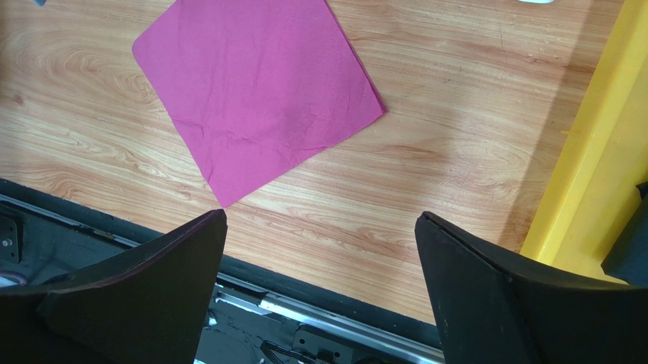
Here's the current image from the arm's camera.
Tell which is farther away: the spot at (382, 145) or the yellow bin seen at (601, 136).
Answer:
The spot at (382, 145)
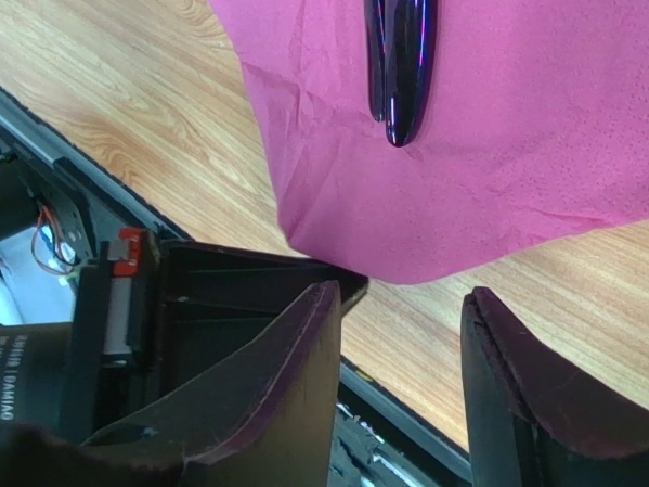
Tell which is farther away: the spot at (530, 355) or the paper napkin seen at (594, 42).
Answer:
The paper napkin seen at (594, 42)
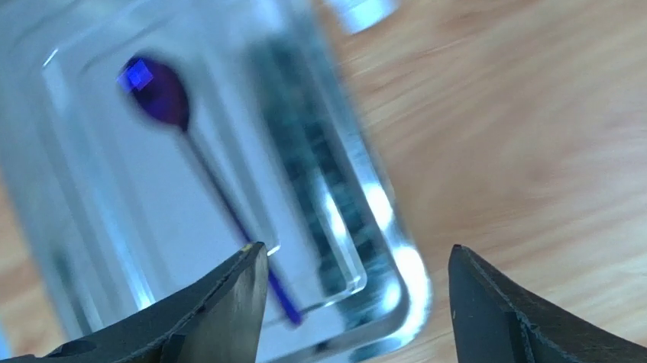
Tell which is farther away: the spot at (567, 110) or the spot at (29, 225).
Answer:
The spot at (29, 225)
